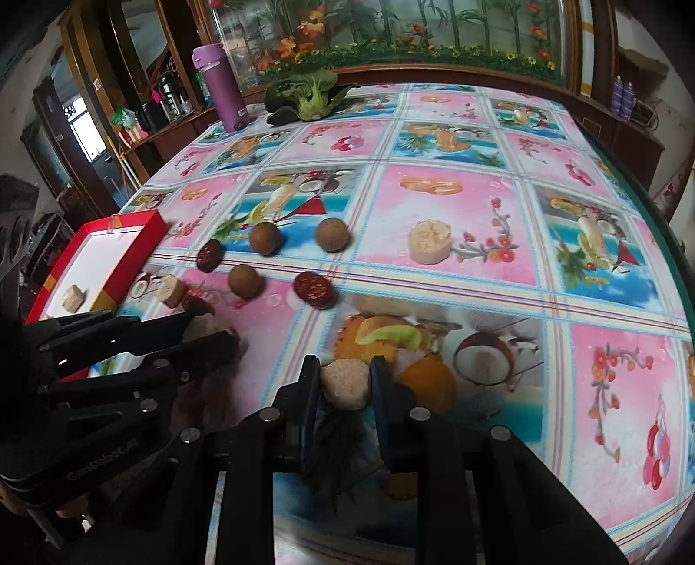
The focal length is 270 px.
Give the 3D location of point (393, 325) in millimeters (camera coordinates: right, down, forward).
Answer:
(26, 17, 142)

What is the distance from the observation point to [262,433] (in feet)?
0.226

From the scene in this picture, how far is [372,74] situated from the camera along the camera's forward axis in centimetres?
88.6

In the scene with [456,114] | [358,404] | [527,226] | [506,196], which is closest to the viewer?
[358,404]

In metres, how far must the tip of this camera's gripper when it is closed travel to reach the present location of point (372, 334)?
0.024

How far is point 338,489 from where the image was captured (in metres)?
0.096

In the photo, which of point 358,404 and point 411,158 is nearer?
point 358,404

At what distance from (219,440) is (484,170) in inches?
11.19

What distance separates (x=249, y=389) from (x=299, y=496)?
0.064 m

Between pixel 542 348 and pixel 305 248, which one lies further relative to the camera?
pixel 305 248

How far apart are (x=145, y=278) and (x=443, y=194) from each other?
289 mm

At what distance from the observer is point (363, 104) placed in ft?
1.277

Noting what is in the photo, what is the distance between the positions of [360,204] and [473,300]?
0.391 feet

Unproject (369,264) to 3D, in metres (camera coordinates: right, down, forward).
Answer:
(0.016, -0.019, 0.170)

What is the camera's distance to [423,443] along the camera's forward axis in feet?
0.223

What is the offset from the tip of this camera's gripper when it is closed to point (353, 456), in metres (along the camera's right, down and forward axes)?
(0.003, 0.037, -0.024)

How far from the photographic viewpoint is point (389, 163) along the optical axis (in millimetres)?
241

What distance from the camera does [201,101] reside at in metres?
1.103

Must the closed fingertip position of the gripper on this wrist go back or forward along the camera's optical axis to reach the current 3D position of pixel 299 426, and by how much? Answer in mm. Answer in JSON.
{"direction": "back", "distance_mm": 54}

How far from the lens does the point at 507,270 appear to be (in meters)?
0.148

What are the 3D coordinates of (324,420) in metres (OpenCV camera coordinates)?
(-0.009, 0.060, 0.117)

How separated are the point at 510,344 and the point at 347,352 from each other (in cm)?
8.8

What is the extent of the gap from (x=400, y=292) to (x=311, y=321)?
5.4 cm

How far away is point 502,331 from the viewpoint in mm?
126

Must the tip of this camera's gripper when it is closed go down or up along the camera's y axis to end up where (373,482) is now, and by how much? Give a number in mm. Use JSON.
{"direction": "down", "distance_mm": 46}

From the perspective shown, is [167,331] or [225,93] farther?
[225,93]

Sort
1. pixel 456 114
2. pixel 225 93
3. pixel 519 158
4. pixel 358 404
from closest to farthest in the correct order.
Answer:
pixel 358 404 → pixel 519 158 → pixel 456 114 → pixel 225 93
